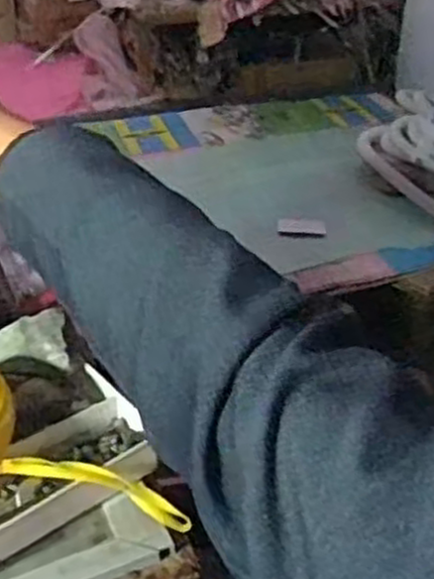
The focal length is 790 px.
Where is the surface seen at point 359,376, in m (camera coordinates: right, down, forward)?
(0.058, 0.035, 0.322)

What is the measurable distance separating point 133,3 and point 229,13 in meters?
0.276

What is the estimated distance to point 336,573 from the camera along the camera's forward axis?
0.930ft

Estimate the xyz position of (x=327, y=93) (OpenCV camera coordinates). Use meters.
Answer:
(0.309, -0.548, 2.148)

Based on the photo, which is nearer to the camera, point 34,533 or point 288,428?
point 288,428

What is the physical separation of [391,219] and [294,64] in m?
0.622

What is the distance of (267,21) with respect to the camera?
6.881 ft

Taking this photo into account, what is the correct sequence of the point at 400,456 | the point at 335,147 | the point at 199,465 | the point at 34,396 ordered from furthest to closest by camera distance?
the point at 335,147 > the point at 34,396 > the point at 199,465 > the point at 400,456

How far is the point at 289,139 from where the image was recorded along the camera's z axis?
5.727 feet

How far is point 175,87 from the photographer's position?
2.098 meters

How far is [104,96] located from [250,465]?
1903 mm

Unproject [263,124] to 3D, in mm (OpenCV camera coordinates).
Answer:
(123, -439, 2057)

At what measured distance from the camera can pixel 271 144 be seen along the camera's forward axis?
1.750 m

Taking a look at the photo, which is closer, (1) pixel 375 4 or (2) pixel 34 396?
(2) pixel 34 396

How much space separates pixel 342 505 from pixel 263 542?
0.040 meters

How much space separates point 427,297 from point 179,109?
0.914m

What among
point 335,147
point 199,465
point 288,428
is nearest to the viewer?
point 288,428

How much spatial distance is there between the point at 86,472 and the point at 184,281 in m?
0.124

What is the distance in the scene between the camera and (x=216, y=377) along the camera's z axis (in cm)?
35.4

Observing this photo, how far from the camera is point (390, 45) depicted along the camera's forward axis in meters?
2.216

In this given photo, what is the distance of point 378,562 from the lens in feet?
0.891

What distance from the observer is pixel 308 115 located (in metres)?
2.025

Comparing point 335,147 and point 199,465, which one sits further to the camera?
point 335,147
